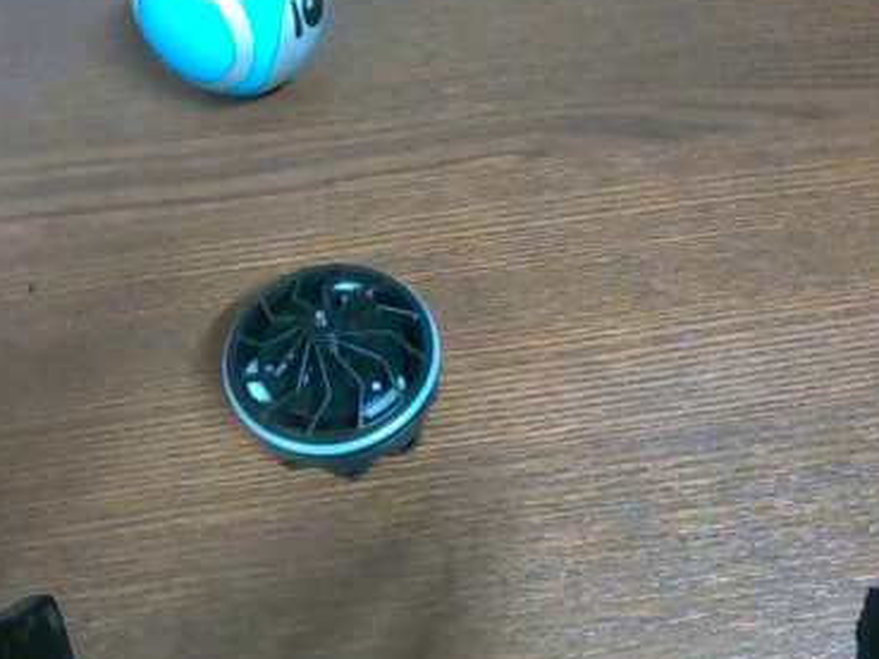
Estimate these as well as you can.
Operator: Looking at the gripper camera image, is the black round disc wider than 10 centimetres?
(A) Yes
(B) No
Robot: B
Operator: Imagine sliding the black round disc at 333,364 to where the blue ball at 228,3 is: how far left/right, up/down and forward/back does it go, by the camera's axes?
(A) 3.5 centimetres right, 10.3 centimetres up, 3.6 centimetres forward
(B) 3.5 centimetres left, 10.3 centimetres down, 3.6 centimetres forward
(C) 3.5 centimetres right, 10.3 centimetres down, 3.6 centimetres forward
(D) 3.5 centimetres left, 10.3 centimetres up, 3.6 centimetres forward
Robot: D
